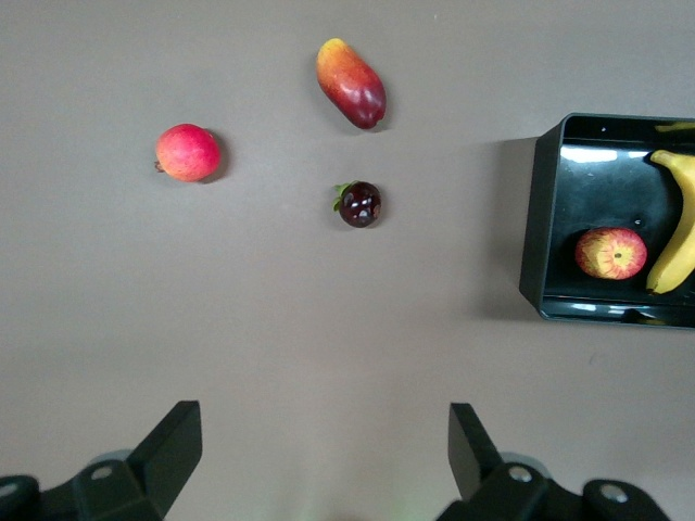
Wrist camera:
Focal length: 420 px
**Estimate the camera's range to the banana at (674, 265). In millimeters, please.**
approx. 543 mm

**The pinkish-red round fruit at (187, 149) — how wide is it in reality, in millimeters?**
approx. 80 mm

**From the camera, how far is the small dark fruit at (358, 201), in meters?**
approx. 0.548 m

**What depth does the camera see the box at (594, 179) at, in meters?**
approx. 0.572 m

